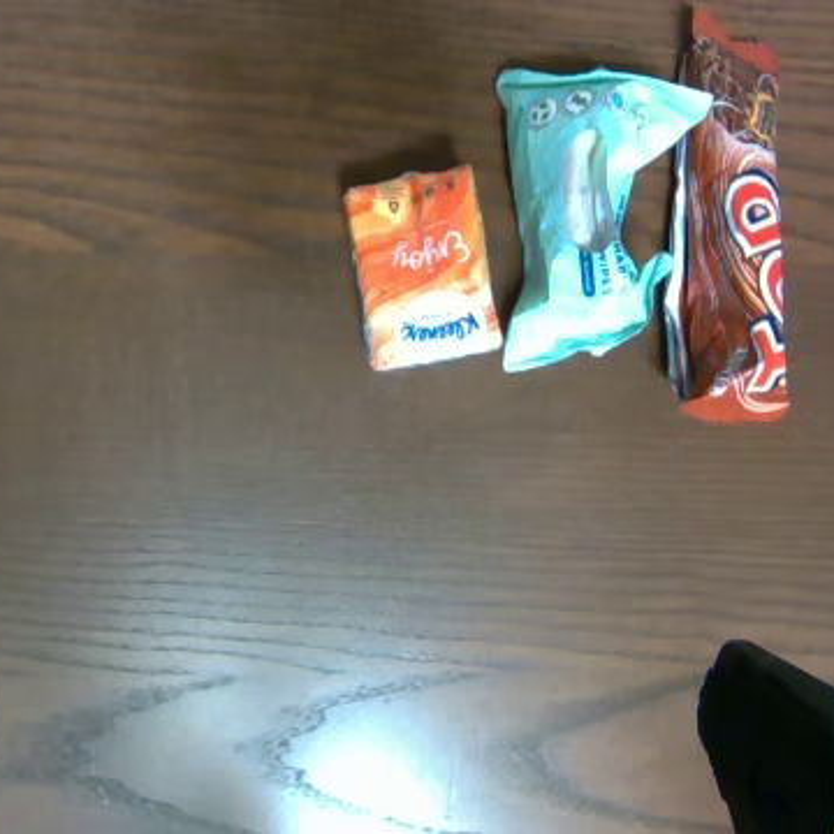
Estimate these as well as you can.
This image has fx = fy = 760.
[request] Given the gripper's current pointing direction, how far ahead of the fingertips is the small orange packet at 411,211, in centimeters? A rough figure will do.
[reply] ~23 cm.
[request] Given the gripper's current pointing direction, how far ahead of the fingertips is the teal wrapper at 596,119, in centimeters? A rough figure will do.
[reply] ~23 cm.
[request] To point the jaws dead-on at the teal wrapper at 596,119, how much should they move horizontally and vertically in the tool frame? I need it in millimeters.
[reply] Right by 96 mm, up by 49 mm.
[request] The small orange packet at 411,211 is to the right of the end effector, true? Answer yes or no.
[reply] Yes.
